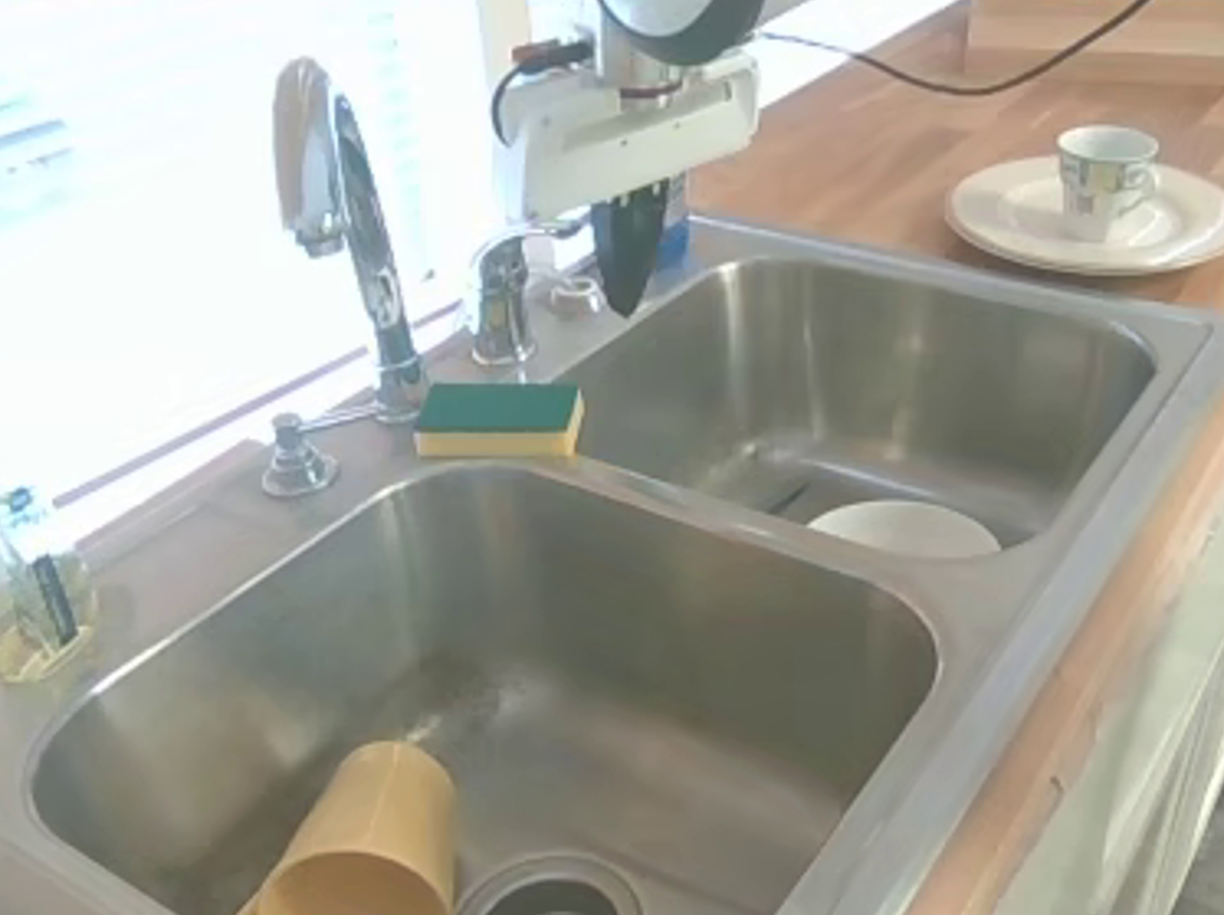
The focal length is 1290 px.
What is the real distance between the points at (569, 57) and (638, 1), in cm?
14.2
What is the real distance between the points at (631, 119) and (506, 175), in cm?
8.9
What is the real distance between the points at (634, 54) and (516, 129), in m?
0.08
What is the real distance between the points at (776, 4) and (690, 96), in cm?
18.3
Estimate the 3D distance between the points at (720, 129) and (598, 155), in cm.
10.4
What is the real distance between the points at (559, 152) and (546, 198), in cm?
2.8
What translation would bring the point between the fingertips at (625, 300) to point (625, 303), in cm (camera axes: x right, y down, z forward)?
0.1, 0.4, -1.5
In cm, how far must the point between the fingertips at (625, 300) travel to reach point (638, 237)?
5.2
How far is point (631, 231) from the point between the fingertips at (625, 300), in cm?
6.0
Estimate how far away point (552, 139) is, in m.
0.75
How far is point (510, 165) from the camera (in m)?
0.75
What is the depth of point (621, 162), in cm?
79.8
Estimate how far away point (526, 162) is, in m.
0.74
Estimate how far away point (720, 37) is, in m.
0.62
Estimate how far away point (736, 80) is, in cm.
83.6
